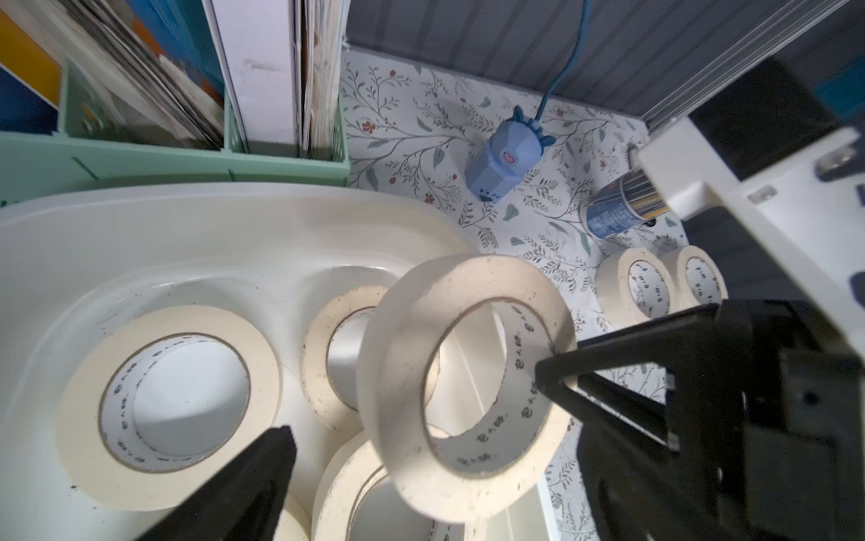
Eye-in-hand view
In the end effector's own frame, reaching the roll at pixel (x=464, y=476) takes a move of 1 inch right, 2 inches down and 1 inch forward.
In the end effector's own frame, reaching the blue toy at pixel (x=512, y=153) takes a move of 3 inches right, 2 inches up and 11 inches forward.
